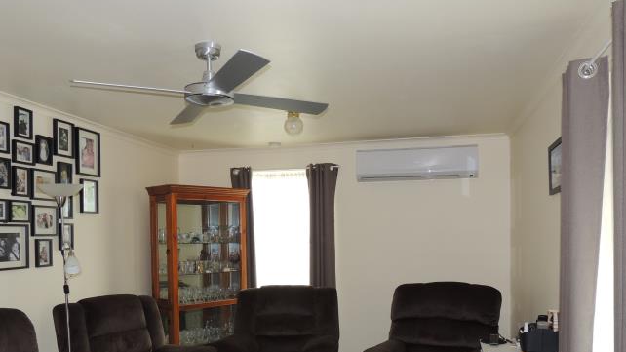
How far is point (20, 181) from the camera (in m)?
3.556
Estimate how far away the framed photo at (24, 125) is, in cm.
359.1
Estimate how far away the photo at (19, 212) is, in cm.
355.1
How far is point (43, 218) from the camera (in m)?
3.781
